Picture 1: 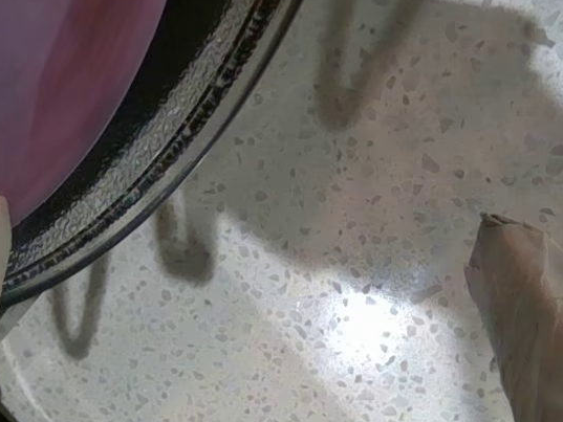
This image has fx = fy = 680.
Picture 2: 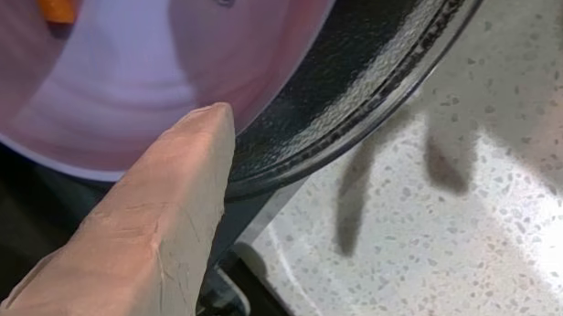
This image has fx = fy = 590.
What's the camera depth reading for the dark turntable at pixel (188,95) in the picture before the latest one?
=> About 4.9 inches from the camera.
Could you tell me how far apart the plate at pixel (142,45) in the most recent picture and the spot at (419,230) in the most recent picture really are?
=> About 4.8 inches.
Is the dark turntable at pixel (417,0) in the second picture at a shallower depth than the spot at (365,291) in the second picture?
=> Yes.
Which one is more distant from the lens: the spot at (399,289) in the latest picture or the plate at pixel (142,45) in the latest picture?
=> The spot at (399,289) in the latest picture, it's more distant.
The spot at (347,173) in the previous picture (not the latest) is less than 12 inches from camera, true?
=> Yes.
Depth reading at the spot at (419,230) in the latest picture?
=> I'd say 9.0 inches.
